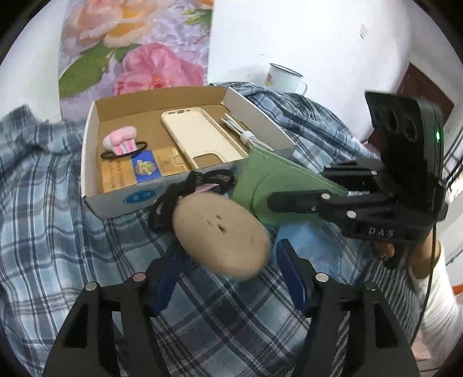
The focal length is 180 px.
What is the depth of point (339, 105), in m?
0.952
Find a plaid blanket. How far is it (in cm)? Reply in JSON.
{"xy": [219, 326], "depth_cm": 10.9}
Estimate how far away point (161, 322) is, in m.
0.100
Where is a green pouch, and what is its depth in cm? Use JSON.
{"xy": [267, 173], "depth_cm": 14.5}
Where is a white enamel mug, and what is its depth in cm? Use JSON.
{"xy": [282, 79], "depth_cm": 40.3}
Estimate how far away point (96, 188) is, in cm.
13.1
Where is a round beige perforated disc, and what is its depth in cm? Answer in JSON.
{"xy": [214, 229], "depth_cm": 10.7}
